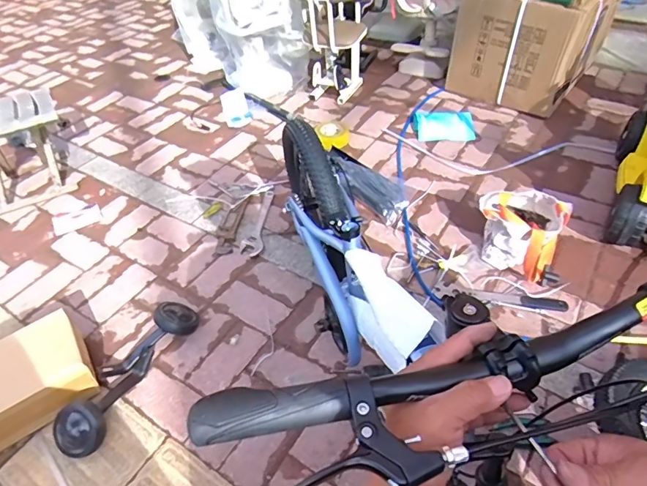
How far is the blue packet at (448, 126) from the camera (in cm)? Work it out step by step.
Edge pixels: (412, 126), (474, 127)
True size parallel to the image plane ≈ 22.9 cm
Size in the image = √((474 − 412)² + (127 − 126)²) = 62 px
Focal length ≈ 440 px
Distance = focal length × true size ÷ size in the image = 440 × 22.9 ÷ 62 = 162.5 cm
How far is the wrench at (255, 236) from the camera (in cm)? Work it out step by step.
Edge pixels: (273, 188), (241, 254)
True size parallel to the image plane ≈ 22.5 cm
Size in the image = √((273 − 241)² + (254 − 188)²) = 73 px
Distance = focal length × true size ÷ size in the image = 440 × 22.5 ÷ 73 = 135.6 cm
